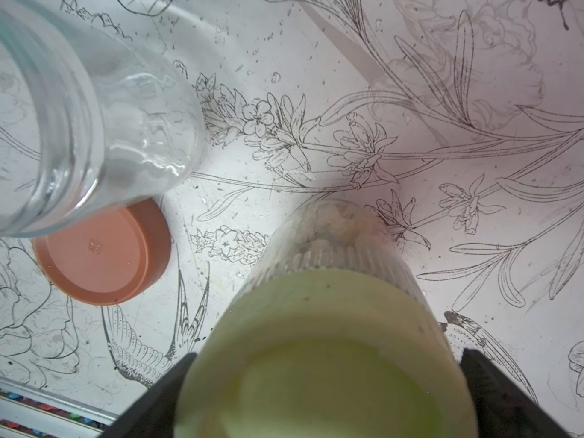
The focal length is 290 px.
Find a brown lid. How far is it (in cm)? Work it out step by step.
Pixel: (104, 259)
Endpoints: (51, 280), (169, 235)
Size in pixels = √((169 - 51)² + (280 - 235)²) = 126 px
True size ≈ 8.3 cm
Distance from the camera = focal length · true size / size in pixels = 290 · 8.3 / 126 = 19.1 cm
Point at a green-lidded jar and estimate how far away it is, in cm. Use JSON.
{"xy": [326, 378], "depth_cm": 7.1}
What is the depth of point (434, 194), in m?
0.197
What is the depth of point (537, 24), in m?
0.173
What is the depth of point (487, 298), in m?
0.212
